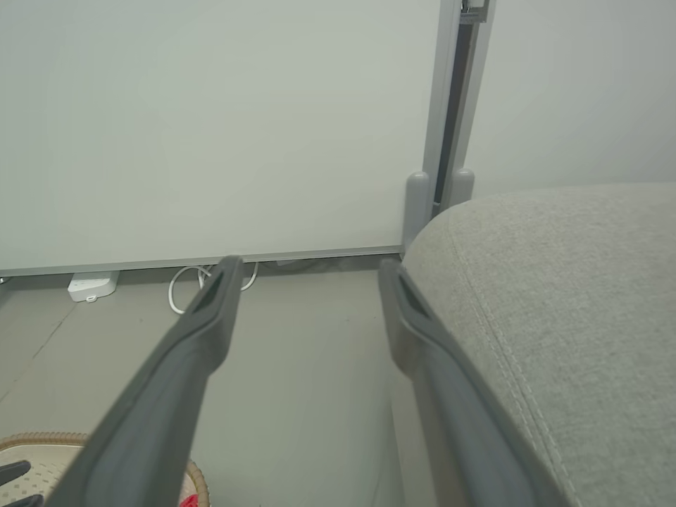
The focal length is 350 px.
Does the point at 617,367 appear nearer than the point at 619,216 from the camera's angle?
Yes

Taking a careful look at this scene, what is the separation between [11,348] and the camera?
624 mm

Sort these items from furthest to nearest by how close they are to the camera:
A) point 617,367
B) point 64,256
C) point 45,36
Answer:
point 64,256 > point 45,36 > point 617,367

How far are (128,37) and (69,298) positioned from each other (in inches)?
23.14

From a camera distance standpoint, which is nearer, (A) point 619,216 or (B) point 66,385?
(A) point 619,216

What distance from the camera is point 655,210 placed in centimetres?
28.4

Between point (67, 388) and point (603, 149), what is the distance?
1.023 metres

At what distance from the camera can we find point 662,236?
0.827 ft

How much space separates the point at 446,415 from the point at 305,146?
0.566 m

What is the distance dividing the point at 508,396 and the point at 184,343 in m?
0.183

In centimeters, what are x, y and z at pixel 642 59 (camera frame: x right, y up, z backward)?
(46.0, 29.3, -52.5)

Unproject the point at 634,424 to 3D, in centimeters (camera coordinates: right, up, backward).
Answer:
(13.3, -7.7, -15.8)

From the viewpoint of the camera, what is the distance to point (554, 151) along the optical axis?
619 millimetres

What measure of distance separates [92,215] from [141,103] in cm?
26.4

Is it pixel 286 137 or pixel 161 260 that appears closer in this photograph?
pixel 286 137

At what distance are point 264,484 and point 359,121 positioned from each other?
0.554 meters

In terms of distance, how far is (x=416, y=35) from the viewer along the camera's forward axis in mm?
495

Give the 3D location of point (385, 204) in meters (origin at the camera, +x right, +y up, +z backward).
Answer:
(0.088, 0.093, -0.666)

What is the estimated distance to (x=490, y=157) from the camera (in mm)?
621

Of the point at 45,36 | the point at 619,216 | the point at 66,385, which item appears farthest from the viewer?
the point at 66,385

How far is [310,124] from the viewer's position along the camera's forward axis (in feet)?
1.841

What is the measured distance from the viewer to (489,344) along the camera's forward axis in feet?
0.724

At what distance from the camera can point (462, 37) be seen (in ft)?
1.661
